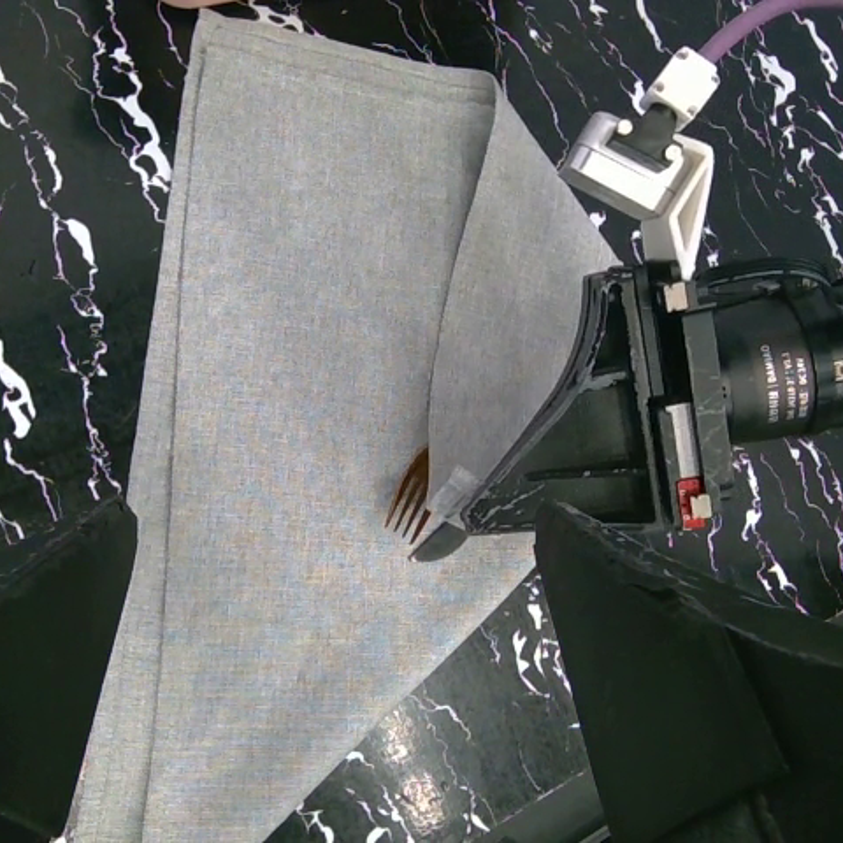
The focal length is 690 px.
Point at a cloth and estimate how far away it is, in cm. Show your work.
Position in the image: (378, 250)
Edges: (303, 799), (415, 64)
Size in pixels = sqrt((415 - 303)**2 + (799 - 64)**2) = 743 px
Physical size ~ 41.3 cm
Depth = focal length * physical size / size in pixels = 690 * 41.3 / 743 = 38.4 cm
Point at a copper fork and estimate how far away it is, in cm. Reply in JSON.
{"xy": [410, 499], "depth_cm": 36.8}
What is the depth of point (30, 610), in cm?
10.1
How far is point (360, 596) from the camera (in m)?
0.35
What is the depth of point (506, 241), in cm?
40.1
